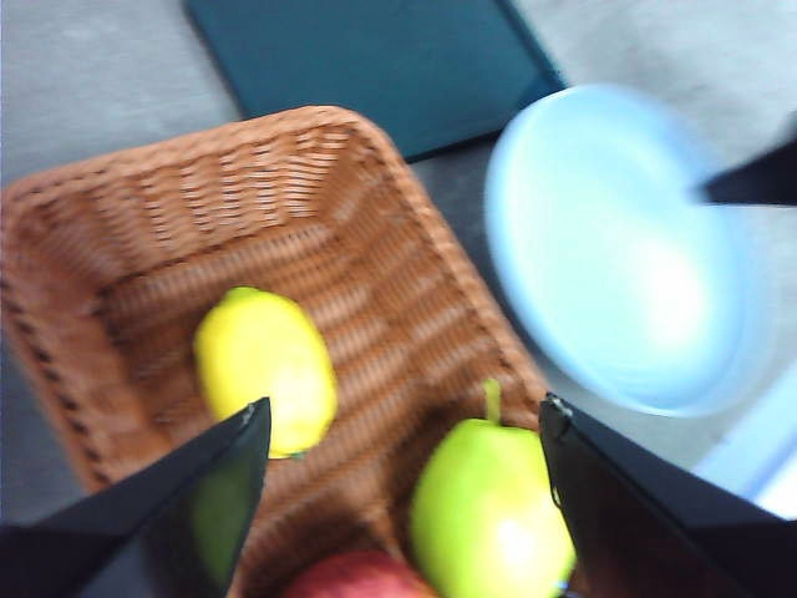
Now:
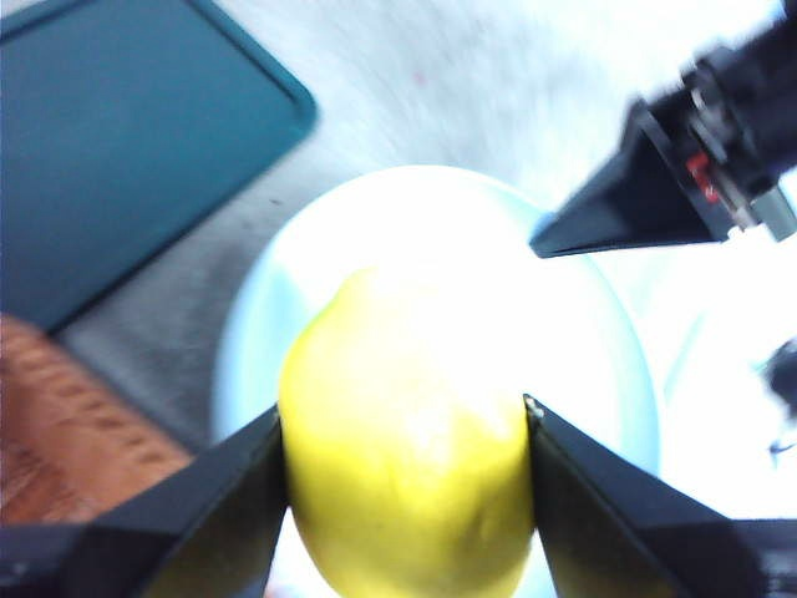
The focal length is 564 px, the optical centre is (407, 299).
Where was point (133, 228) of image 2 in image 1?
[428, 130]
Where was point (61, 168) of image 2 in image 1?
[391, 73]
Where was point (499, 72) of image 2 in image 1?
[713, 129]
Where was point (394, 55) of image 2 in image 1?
[634, 86]
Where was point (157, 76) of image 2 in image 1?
[466, 38]
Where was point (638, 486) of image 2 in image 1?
on the gripper
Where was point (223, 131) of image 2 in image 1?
[502, 90]
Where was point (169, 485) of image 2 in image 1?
on the gripper
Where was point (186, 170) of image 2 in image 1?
[471, 106]
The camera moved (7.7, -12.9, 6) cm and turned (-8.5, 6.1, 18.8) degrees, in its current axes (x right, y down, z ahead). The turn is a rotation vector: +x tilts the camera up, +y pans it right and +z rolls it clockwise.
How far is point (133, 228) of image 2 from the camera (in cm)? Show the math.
Match in image 1: (428, 130)
Lens distortion: small
With the camera's turn undone = (428, 130) rotated by (8.5, -6.1, -18.8) degrees = (295, 46)
Shift in y = 46 - 228 = -182 px
Pixels from centre = 46 - 299 = -253 px
Depth = (focal length · move down - pixels from centre · move ahead) / shift = (564 · (-12.9) - (-253) · 6) / (-182) = (-7275.6 - (-1518)) / (-182) = -5757.6 / (-182) = 31.6 cm
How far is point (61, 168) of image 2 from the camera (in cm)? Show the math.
Match in image 1: (391, 73)
Lens distortion: small
With the camera's turn undone = (391, 73) rotated by (8.5, -6.1, -18.8) degrees = (235, -5)
Shift in x = 235 - 61 = 174 px
Pixels from centre = 235 - 407 = -172 px
Depth = (focal length · move right - pixels from centre · move ahead) / shift = (564 · 7.7 - (-172) · 6) / 174 = (4342.8 - (-1032)) / 174 = 5374.8 / 174 = 30.9 cm
